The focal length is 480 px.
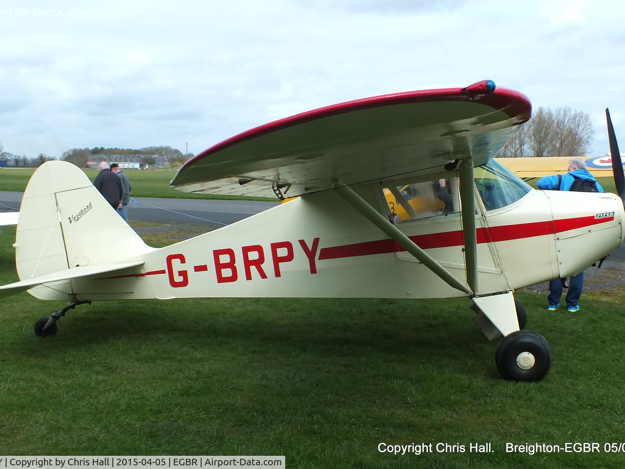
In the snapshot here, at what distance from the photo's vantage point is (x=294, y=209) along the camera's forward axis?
4.83 metres

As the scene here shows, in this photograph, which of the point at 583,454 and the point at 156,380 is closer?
the point at 583,454

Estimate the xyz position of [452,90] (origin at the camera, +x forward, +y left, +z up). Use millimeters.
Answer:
(2287, -669, 684)

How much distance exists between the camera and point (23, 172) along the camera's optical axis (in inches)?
2408

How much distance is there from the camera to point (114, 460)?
3.20 metres

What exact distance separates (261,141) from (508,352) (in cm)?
286

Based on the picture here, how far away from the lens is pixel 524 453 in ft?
10.3

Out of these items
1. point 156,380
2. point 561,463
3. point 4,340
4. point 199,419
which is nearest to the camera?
point 561,463

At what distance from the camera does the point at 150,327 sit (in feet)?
19.3

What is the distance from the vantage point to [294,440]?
3.36 metres

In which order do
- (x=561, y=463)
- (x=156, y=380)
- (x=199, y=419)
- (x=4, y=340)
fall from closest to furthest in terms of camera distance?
(x=561, y=463) → (x=199, y=419) → (x=156, y=380) → (x=4, y=340)

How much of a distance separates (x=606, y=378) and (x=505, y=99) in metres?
3.12

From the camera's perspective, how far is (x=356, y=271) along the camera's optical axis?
4727 millimetres

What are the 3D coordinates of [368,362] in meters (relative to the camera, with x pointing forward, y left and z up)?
(4.75, -0.55, -1.27)

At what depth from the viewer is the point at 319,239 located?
4.77m

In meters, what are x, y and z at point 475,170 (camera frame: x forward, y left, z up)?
(4.51, -1.53, 0.60)

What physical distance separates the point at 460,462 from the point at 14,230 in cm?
1428

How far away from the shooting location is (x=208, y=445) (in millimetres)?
3345

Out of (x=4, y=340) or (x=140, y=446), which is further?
(x=4, y=340)

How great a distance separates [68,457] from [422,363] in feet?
10.1

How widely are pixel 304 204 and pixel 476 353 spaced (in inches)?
91.5

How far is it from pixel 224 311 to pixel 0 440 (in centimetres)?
338

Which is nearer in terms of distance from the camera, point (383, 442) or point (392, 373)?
point (383, 442)
